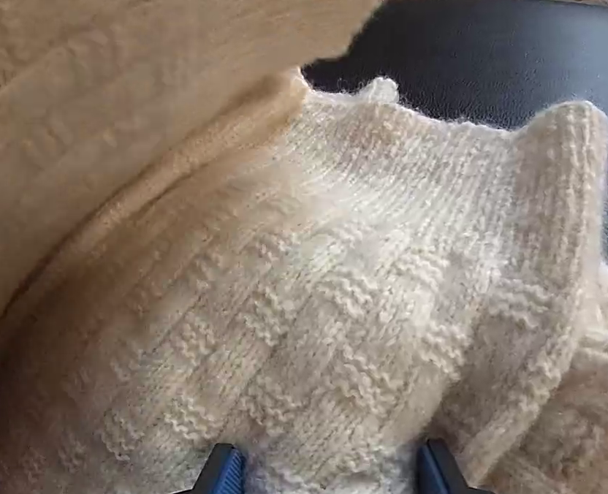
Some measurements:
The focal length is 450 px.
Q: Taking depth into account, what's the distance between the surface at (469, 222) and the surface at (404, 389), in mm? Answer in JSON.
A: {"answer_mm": 61}
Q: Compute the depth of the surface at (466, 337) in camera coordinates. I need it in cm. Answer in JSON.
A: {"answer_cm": 12.2}
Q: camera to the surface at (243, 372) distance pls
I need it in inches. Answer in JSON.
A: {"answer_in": 4.9}
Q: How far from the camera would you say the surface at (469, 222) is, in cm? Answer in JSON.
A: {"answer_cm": 14.3}
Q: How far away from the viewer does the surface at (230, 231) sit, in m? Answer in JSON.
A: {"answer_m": 0.141}
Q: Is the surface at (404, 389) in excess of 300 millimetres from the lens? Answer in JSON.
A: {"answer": false}
